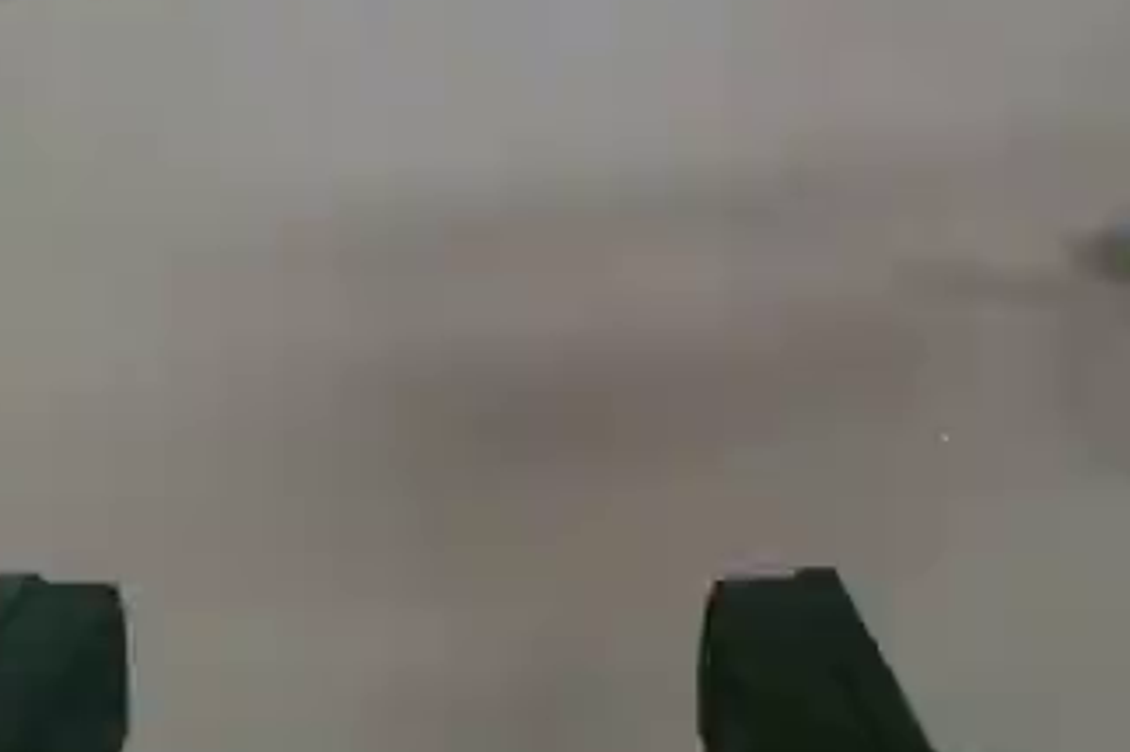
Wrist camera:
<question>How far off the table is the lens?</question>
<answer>58.2 cm.</answer>
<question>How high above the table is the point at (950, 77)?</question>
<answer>0.0 cm.</answer>
